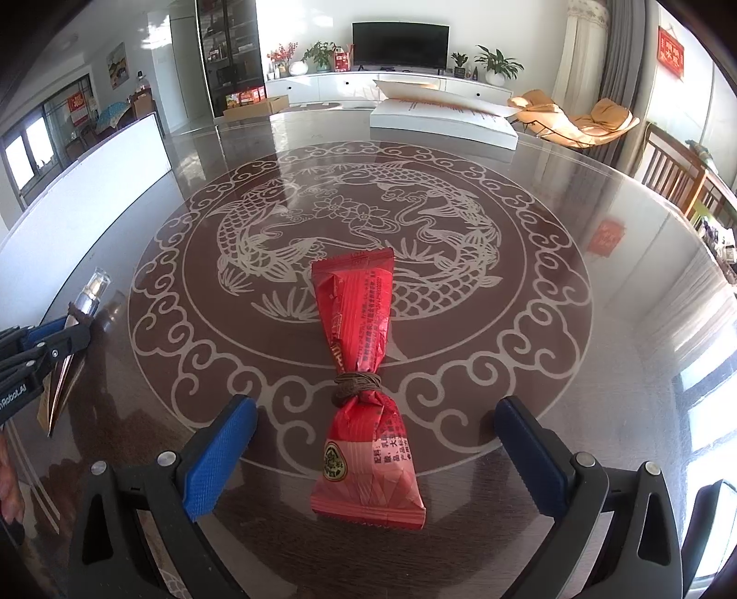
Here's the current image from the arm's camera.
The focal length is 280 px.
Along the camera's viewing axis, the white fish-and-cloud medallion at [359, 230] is 18.7 cm out.
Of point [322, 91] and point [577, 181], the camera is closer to point [577, 181].
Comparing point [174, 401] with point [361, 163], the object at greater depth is point [361, 163].
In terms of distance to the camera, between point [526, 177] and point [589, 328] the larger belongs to point [526, 177].
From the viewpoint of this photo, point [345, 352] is 10.5 cm away.
